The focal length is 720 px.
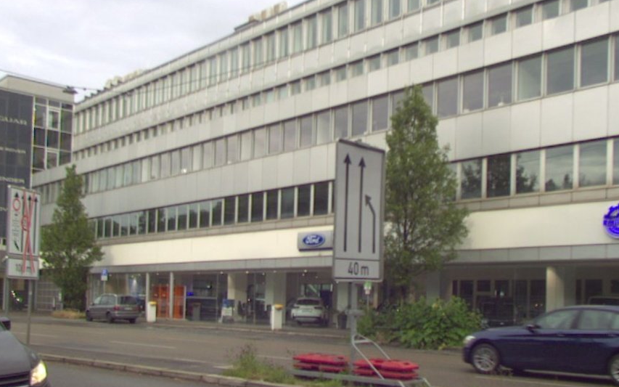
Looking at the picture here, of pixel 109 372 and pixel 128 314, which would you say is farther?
pixel 128 314

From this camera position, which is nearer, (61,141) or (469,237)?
(469,237)

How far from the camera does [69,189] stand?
49.4m

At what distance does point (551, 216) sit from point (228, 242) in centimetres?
1946

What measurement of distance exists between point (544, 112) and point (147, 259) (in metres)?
28.5

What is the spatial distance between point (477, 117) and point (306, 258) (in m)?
11.1

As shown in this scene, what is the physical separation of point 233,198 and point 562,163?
19602mm

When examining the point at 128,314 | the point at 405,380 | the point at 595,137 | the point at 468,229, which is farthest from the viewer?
the point at 128,314

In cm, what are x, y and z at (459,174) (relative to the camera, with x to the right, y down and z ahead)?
(610, -70, 3017)

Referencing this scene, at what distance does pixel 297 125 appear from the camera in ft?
124

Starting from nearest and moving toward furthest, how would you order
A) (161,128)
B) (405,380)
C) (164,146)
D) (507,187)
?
(405,380)
(507,187)
(164,146)
(161,128)

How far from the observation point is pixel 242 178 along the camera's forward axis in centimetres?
4049

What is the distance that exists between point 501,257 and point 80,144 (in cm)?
4721

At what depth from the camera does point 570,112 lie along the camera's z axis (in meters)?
26.7

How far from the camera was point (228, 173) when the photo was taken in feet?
136

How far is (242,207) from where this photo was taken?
143 feet

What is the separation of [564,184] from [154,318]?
2511 centimetres

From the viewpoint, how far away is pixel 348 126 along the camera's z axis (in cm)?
3505

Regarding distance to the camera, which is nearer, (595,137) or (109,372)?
(109,372)

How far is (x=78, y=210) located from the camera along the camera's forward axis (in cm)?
4954

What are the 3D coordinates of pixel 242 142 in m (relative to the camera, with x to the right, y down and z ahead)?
(-3.87, -2.80, 41.80)

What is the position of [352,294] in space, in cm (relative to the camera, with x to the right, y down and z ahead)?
(229, 529, 3883)

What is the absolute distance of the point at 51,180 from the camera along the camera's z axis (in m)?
59.9
